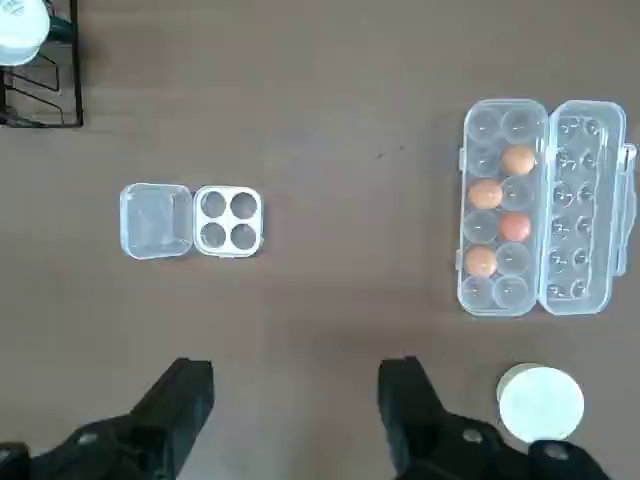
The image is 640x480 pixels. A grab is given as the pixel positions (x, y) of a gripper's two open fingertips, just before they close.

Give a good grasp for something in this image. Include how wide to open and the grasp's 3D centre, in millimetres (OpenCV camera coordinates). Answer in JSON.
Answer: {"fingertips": [[513, 184], [516, 136]], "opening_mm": 66, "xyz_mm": [271, -118, 543]}

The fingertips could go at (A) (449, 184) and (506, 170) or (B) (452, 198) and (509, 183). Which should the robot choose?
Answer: B

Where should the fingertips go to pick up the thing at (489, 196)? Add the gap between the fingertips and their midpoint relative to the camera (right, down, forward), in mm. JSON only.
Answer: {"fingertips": [[480, 173], [482, 216]], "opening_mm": 61, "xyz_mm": [226, -70, 548]}

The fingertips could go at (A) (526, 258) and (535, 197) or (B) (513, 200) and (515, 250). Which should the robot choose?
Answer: B

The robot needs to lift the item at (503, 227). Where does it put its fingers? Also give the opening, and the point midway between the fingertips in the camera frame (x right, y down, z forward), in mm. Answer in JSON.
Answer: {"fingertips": [[508, 248], [515, 204]], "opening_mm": 64, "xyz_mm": [271, -26, 553]}

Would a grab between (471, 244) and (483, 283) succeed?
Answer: Yes

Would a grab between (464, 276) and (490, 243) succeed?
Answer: Yes

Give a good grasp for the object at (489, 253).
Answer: [[454, 258], [504, 265]]

